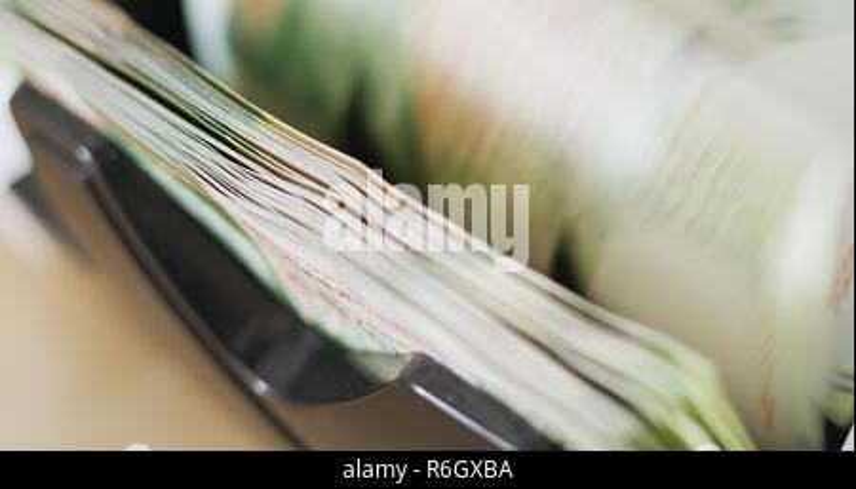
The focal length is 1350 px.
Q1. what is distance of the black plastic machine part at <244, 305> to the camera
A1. Looking through the camera, the black plastic machine part at <244, 305> is about 24.3 cm away.

